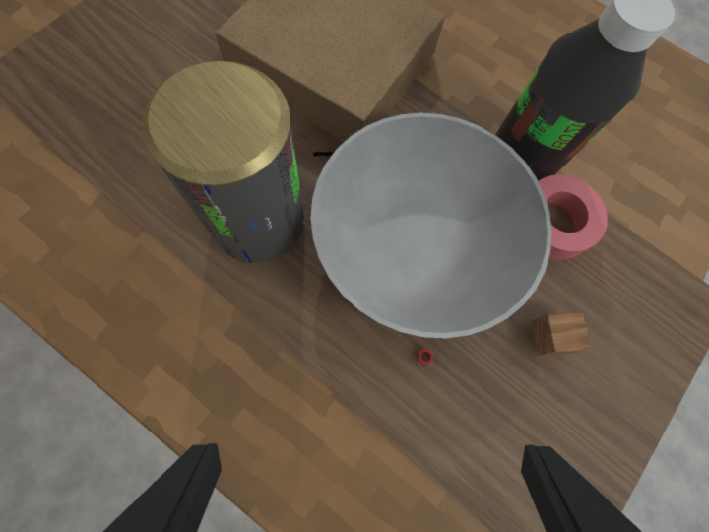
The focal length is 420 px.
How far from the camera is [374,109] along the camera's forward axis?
0.297 meters

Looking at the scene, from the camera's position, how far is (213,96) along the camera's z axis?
19.1 centimetres

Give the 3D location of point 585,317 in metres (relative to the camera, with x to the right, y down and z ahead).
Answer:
(0.163, 0.037, 0.298)

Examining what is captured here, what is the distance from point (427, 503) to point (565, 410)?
10.9cm

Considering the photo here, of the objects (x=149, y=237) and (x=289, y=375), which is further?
(x=149, y=237)

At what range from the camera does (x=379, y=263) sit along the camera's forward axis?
0.296m

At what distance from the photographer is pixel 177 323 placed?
0.282m

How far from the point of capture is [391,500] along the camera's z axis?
10.14 inches

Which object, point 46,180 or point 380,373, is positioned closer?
point 380,373

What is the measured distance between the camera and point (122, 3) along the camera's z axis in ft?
1.167

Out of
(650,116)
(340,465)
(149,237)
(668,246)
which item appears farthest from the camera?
(650,116)

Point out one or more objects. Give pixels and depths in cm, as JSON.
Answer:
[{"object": "bolt", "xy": [323, 154], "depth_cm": 31.9}, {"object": "bottle", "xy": [583, 84], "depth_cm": 23.1}, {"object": "nut", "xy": [429, 354], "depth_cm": 27.9}, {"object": "block", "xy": [560, 334], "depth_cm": 26.8}, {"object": "bowl", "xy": [431, 225], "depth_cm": 30.7}, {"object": "box", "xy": [335, 54], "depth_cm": 30.5}]

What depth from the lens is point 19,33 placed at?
34.2cm

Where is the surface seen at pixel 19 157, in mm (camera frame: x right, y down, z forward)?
(-248, -80, 311)

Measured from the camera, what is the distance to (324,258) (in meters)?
0.250

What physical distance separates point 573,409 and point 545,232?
0.393ft

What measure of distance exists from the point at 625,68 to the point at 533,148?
70 mm

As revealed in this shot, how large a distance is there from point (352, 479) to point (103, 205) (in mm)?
254
